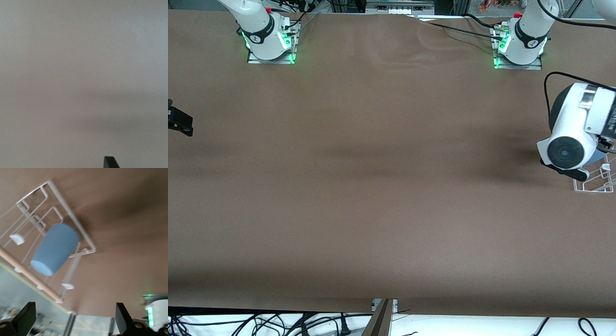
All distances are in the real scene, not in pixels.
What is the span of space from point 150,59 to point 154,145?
267mm

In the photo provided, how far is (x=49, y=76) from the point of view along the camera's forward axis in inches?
21.59

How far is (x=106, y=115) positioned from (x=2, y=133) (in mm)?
308

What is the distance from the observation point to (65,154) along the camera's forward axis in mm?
595

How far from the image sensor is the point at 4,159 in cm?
56.6

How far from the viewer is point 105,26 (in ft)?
1.81

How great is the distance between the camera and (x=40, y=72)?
542 millimetres

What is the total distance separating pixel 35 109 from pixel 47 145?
0.386 ft

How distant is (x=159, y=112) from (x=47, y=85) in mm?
345

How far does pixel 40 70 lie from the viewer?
0.54m

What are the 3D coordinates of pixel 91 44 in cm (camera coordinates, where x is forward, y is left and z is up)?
(55.3, -2.0, 10.9)

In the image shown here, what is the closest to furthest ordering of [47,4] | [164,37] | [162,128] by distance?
[47,4] → [164,37] → [162,128]

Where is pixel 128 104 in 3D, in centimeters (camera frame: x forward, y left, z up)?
(60.1, -12.7, -5.9)

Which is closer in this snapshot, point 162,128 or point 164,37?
point 164,37

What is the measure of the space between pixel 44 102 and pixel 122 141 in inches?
10.55

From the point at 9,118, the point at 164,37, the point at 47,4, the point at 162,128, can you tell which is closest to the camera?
the point at 47,4

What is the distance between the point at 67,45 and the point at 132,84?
0.22m

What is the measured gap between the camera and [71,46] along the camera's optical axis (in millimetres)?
545

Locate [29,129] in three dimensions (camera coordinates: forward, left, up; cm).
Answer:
(56.4, 15.9, -13.2)

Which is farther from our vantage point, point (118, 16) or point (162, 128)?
point (162, 128)

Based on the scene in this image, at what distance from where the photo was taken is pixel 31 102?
552mm

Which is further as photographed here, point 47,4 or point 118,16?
point 118,16

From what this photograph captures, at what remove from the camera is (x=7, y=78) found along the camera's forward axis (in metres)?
0.53
